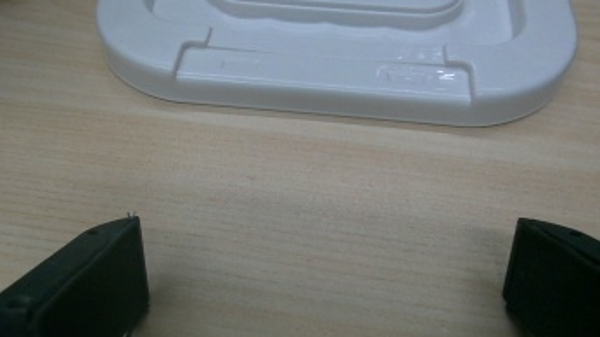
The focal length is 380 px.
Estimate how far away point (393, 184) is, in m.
0.11
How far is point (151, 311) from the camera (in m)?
0.10
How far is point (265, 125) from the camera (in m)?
0.12
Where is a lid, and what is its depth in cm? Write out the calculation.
Position in the image: (339, 50)
Endpoints: (109, 62), (571, 62)
Apparent span = 571 - 109 = 462 px
Actual span ~ 15.3 cm
Depth = focal length * actual span / apparent span = 380 * 15.3 / 462 = 12.6 cm
